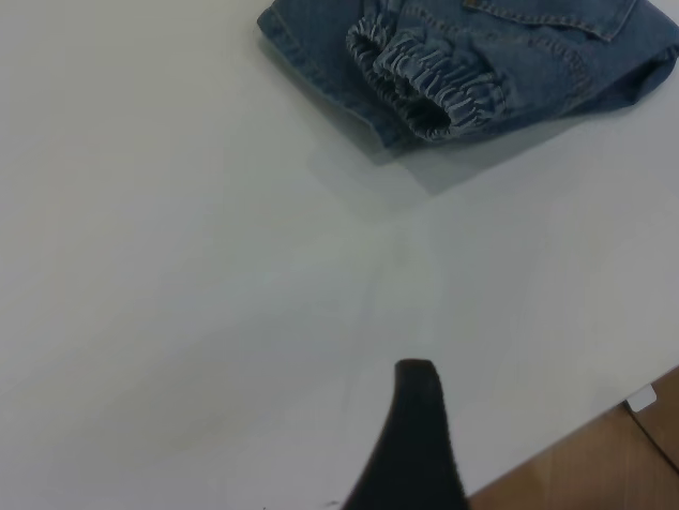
Q: How far away does the surface at (640, 54) sit from the point where this was shot?
A: 512 millimeters
B: 313 millimeters
A: A
Q: Please tell me whether the surface at (105, 15) or the surface at (426, 266) is farther from the camera.
A: the surface at (426, 266)
B: the surface at (105, 15)
A: B
Q: Quick one: depth of the small white tag @ (640, 399)?
A: 450 millimeters
B: 236 millimeters
A: A
Q: Checking: how far is the pants @ (479, 51) from my camera right now?
A: 461 millimeters
B: 159 millimeters
C: 227 millimeters
D: 323 millimeters
A: A
Q: Checking: how far is the surface at (171, 363) from my camera right now?
A: 421 millimeters
B: 830 millimeters
C: 1635 millimeters
A: A
Q: How long would a straight line from the small white tag @ (640, 399) to the surface at (105, 15) be?
A: 872 millimeters
B: 513 millimeters
A: B
